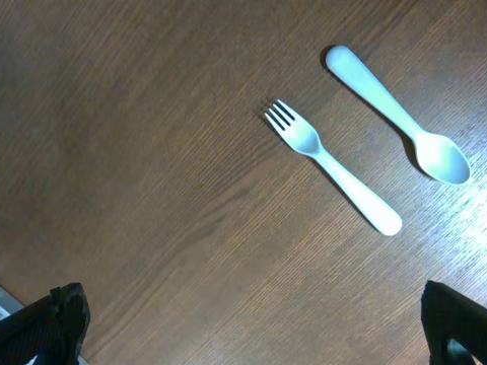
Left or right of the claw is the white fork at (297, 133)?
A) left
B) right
B) right
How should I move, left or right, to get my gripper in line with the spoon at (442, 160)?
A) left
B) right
B) right
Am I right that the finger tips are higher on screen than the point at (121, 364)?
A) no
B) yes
B) yes
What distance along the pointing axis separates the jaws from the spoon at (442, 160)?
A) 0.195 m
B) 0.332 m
A) 0.195 m
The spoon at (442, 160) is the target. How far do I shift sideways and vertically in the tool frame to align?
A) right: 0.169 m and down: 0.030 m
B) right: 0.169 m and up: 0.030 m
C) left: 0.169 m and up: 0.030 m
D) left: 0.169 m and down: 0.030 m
A) right: 0.169 m and down: 0.030 m
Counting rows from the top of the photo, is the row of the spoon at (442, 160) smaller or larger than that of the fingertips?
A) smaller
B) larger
A) smaller
